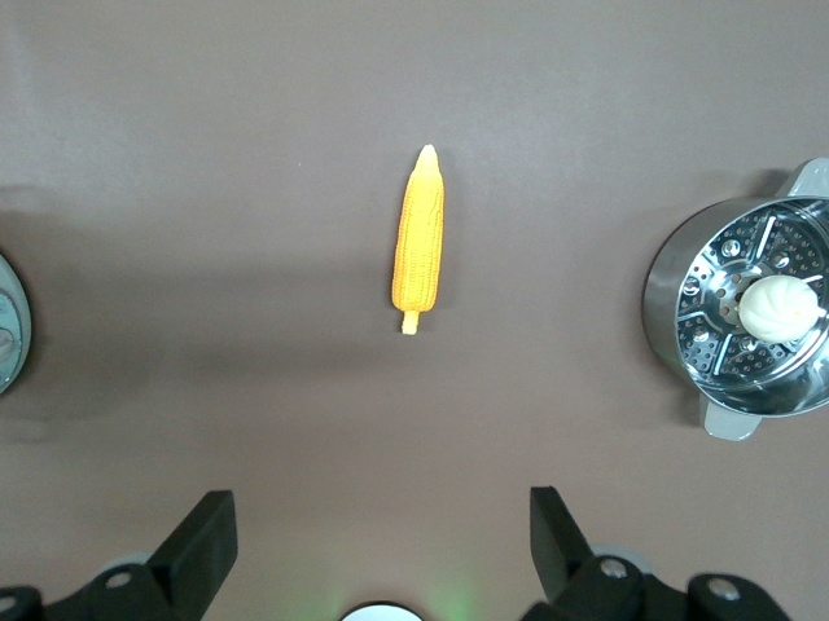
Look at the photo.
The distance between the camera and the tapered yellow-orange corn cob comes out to 54.2 centimetres.
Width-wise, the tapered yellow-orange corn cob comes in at 5.0 centimetres.
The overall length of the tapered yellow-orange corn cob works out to 20.9 centimetres.
